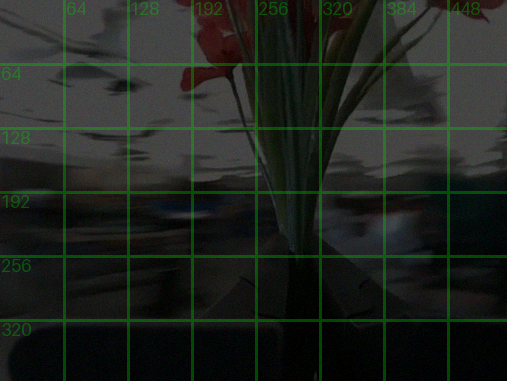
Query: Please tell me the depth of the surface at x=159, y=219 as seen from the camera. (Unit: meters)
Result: Approx. 4.40 meters
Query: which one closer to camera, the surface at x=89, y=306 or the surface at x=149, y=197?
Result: The surface at x=89, y=306
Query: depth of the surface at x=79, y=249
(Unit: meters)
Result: Approx. 3.91 meters
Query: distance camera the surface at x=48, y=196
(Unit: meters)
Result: Approx. 4.22 meters
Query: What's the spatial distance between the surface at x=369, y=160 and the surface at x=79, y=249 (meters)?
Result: Approx. 3.42 meters
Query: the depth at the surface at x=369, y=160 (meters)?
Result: Approx. 3.85 meters
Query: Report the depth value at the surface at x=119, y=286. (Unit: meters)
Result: Approx. 3.89 meters
